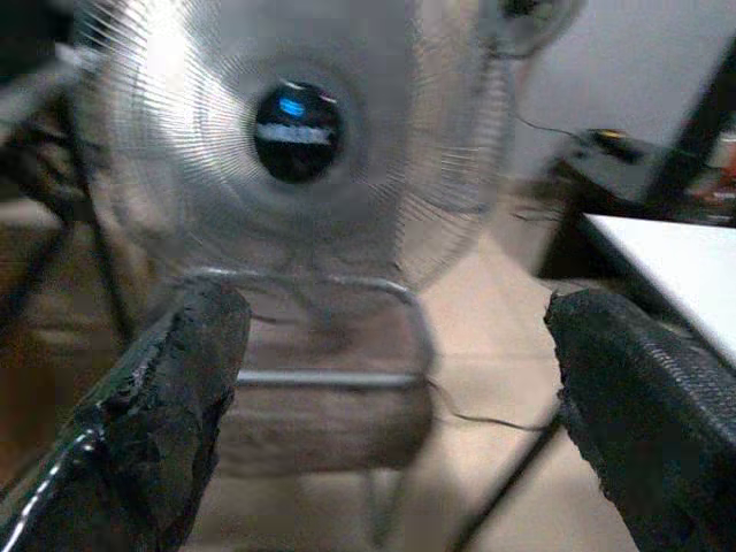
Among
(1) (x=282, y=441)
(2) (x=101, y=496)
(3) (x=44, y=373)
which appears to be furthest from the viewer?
(3) (x=44, y=373)

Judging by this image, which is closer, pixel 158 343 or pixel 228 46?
pixel 158 343

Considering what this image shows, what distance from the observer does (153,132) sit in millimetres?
427

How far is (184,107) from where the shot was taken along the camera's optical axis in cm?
41.7

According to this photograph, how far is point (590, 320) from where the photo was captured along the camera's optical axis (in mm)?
83

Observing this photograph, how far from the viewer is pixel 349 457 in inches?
23.08

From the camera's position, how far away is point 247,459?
1.850 ft

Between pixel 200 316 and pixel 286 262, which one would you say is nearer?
pixel 200 316

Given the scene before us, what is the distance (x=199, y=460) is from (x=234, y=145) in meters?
0.390

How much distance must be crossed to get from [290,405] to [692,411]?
21.12 inches

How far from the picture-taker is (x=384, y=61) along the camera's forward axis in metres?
0.410

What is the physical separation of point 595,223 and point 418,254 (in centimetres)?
18.5

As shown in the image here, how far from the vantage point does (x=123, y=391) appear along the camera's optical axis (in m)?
0.062

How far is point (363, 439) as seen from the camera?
580 millimetres

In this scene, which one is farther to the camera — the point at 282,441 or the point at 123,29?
the point at 282,441

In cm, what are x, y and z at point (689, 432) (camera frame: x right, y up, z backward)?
(4.2, -2.1, -6.1)

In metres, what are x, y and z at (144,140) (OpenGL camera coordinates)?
(-0.209, 0.121, -0.432)

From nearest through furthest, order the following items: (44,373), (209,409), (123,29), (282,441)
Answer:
(209,409) < (123,29) < (282,441) < (44,373)

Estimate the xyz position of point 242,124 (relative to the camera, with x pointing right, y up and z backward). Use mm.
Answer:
(-113, 130, -416)

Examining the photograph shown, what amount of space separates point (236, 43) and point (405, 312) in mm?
426

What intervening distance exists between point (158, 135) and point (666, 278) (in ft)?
1.588

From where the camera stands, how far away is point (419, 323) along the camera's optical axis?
0.680m

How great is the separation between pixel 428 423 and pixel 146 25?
1.732 feet
